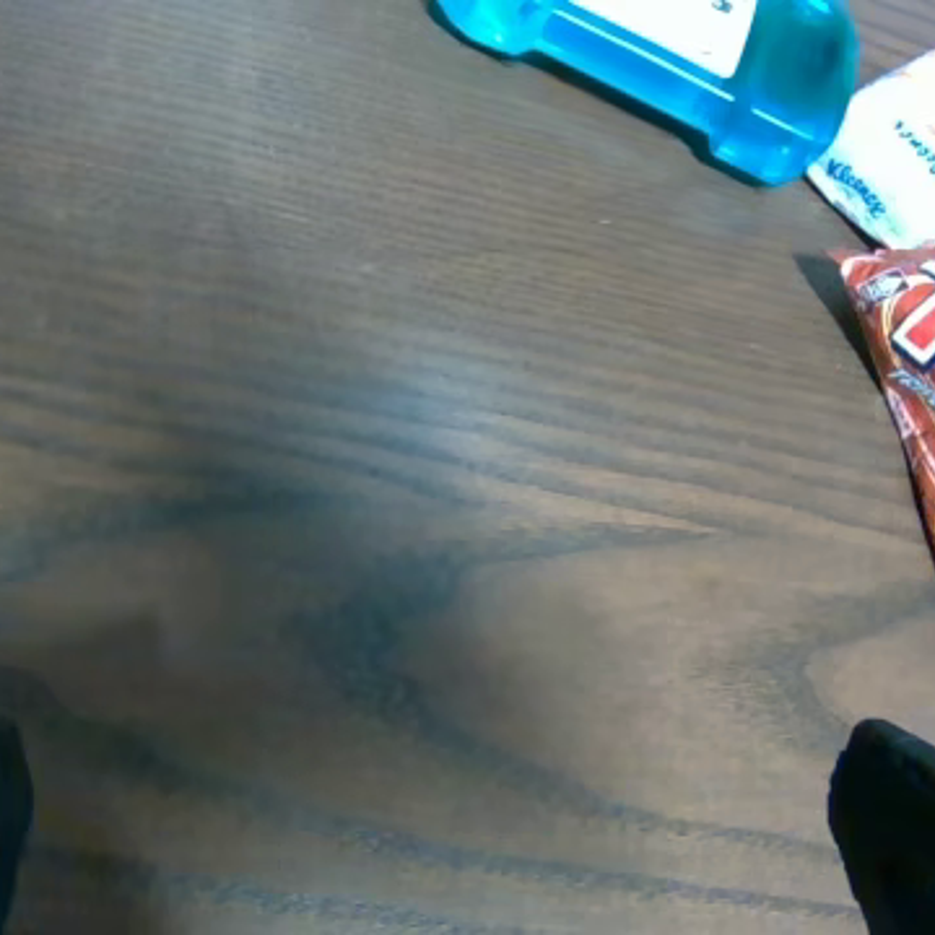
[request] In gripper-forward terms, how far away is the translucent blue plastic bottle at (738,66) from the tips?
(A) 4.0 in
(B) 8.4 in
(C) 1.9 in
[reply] B
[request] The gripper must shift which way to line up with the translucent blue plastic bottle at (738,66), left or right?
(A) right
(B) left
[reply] A
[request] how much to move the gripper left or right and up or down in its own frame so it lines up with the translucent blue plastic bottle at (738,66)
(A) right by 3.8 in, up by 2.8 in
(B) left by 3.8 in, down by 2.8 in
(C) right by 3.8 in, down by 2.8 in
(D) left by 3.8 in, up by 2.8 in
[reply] A
